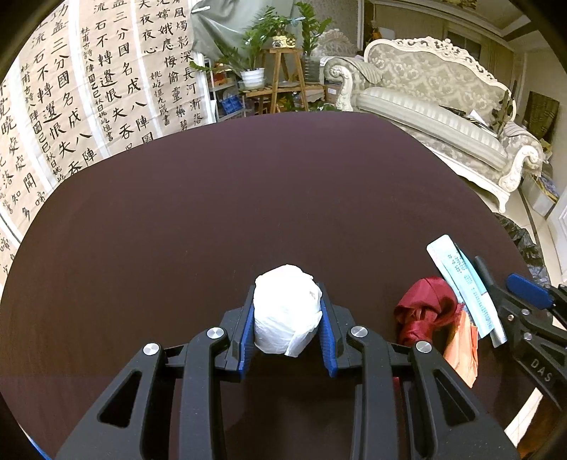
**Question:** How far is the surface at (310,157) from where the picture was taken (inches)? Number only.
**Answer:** 9.5

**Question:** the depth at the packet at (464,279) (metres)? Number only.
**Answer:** 0.125

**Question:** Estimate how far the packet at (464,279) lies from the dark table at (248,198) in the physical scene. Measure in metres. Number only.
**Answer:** 0.199

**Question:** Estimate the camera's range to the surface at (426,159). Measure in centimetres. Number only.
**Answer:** 25.6

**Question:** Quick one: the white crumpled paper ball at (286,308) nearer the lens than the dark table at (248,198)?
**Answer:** Yes

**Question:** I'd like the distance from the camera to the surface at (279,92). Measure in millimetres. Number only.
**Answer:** 1212

